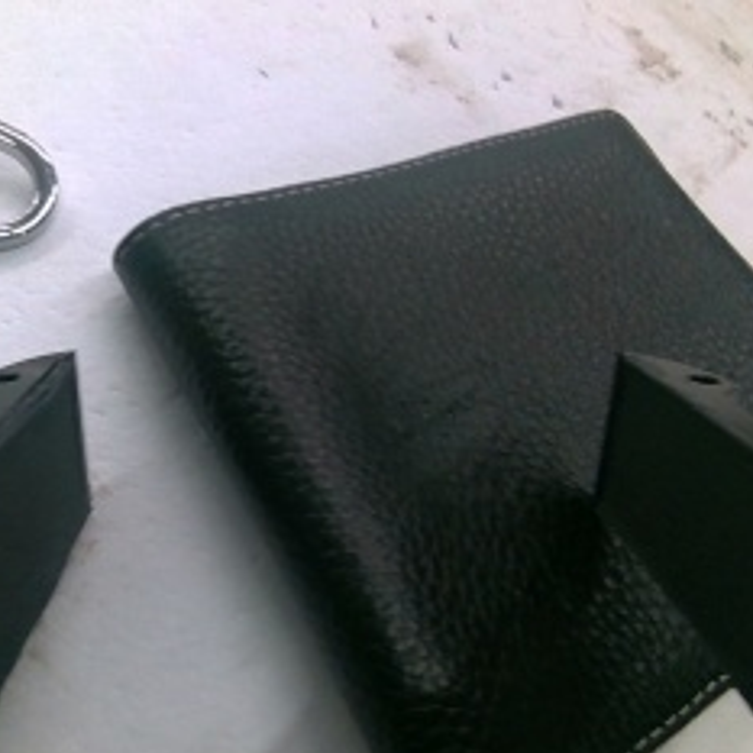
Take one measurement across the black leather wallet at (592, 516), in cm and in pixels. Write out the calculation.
Actual size ≈ 9.9 cm
Endpoints: (405, 165), (697, 713)
Size in the image = √((697 - 405)² + (713 - 165)²) = 621 px
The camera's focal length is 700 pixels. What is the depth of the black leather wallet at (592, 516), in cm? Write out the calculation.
Depth = focal length × actual size / size in the image = 700 × 9.9 / 621 = 11.2 cm
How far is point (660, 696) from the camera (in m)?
0.10
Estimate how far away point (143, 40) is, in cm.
15.3
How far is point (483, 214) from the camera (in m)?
0.13
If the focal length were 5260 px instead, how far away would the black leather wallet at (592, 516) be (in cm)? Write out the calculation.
Depth = focal length × actual size / size in the image = 5260 × 9.9 / 621 = 83.9 cm
